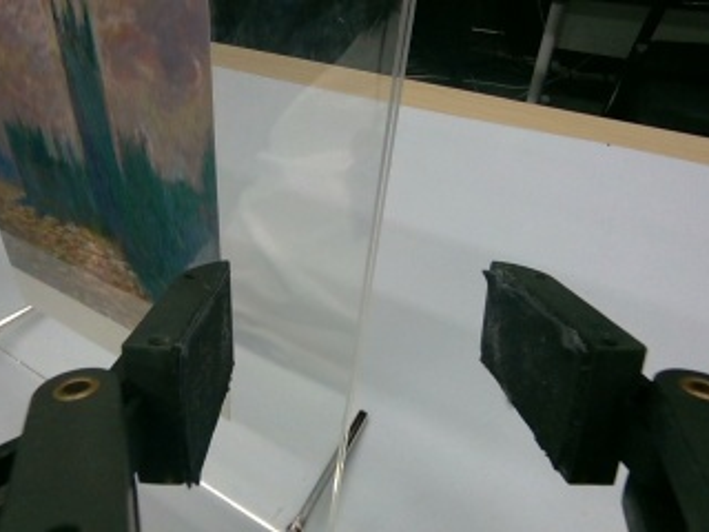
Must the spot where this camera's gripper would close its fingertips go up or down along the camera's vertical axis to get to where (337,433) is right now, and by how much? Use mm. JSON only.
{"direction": "down", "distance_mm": 76}

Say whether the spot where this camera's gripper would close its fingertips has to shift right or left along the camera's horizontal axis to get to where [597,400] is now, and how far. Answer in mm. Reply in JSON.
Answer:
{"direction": "right", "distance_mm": 35}

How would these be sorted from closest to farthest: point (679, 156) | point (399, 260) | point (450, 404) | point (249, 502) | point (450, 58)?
point (249, 502)
point (450, 404)
point (399, 260)
point (679, 156)
point (450, 58)

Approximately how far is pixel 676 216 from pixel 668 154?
11.1 cm

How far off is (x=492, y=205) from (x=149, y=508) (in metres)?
0.30

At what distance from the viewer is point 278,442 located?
23.9 cm

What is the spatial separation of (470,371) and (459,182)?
0.18 meters

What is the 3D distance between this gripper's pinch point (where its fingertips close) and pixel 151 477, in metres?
0.06

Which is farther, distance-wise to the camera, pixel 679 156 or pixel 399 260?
pixel 679 156

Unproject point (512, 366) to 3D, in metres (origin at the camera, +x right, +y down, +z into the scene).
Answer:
(0.029, 0.019, 0.091)

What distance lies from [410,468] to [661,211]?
0.28m

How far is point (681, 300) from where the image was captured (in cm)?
31.1

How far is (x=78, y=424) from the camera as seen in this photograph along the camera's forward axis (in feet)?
0.19

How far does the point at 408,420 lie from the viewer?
250 millimetres

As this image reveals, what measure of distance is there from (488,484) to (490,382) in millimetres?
56

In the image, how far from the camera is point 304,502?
219 millimetres

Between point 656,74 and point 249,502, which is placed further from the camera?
point 656,74

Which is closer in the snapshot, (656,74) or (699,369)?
(699,369)

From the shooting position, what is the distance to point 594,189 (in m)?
0.39

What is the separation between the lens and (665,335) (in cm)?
29.2

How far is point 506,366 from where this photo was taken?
0.09 meters

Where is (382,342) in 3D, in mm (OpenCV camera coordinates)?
(16, 45, 285)

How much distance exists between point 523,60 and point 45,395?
208.2 cm

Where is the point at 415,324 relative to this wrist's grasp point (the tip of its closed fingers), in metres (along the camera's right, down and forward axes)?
(0.036, 0.027, 0.182)

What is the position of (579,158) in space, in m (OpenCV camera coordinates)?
(0.189, -0.091, 0.421)

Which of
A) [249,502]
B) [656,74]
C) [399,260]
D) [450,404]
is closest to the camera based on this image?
[249,502]

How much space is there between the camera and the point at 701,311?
305mm
